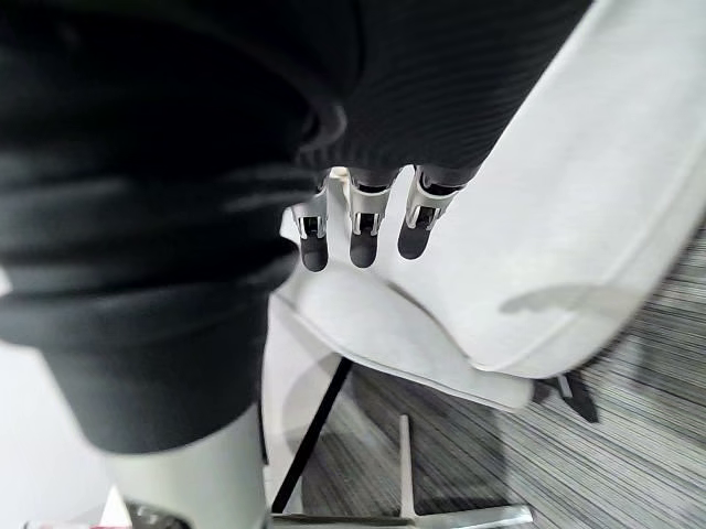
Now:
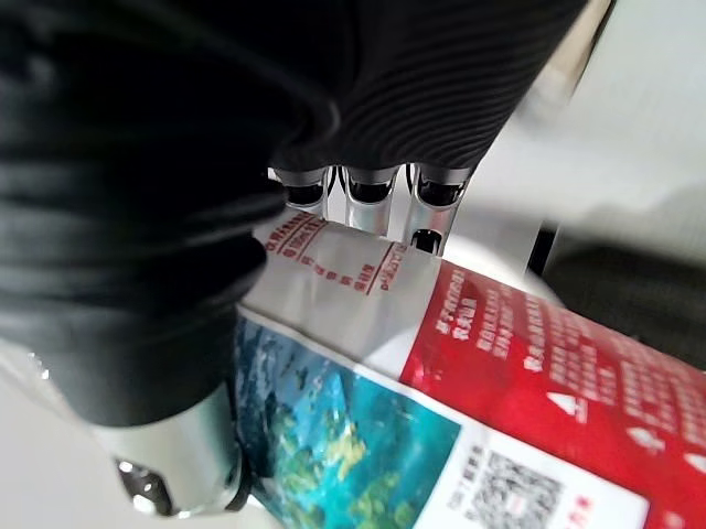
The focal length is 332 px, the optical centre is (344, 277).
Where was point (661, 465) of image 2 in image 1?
out of view
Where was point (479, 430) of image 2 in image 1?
out of view
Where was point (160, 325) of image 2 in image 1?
on the gripper
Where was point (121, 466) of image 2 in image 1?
on the gripper
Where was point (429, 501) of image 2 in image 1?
out of view
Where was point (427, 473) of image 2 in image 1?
out of view
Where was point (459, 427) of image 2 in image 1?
out of view
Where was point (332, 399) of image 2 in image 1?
out of view
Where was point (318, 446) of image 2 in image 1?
out of view
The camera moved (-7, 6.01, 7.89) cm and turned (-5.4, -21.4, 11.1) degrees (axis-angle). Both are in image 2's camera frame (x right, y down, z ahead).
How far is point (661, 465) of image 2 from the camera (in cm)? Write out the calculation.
Match in image 1: out of view, so can't triangulate
Estimated depth ≈ 6.2 cm
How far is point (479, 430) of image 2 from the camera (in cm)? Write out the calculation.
Match in image 1: out of view, so can't triangulate
Estimated depth ≈ 6.6 cm
